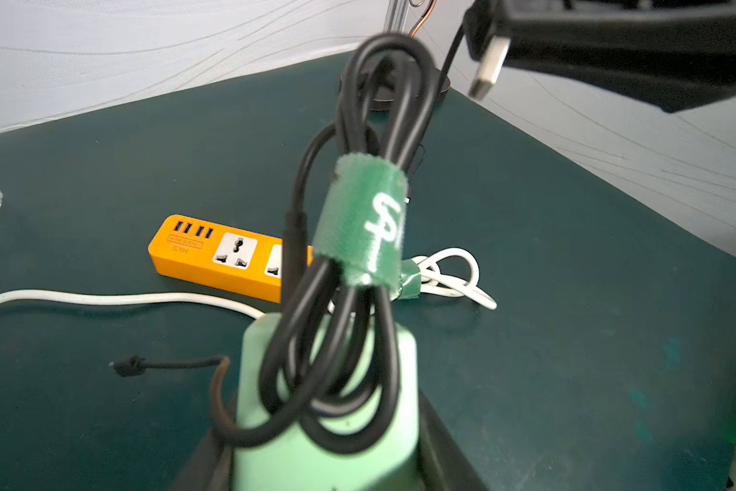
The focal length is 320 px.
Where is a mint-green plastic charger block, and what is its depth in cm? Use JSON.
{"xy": [316, 472], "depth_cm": 6.7}
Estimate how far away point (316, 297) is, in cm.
6.8
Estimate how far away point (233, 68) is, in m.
0.548
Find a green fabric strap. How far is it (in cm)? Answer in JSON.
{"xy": [359, 225], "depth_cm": 6.7}
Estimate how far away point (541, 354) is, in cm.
30.2
